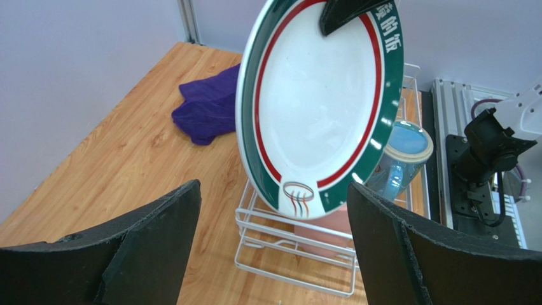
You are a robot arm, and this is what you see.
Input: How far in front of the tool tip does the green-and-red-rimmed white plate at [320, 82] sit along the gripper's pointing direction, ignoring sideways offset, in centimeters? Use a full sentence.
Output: Along the gripper's pointing direction, the green-and-red-rimmed white plate at [320, 82] lies ahead of the fingertips by 11.2 centimeters.
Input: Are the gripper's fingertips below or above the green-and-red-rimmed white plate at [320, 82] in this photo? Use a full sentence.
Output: In the photo, the gripper's fingertips are below the green-and-red-rimmed white plate at [320, 82].
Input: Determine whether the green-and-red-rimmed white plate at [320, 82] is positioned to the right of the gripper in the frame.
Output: Yes
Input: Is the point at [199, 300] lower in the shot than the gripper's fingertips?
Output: Yes.
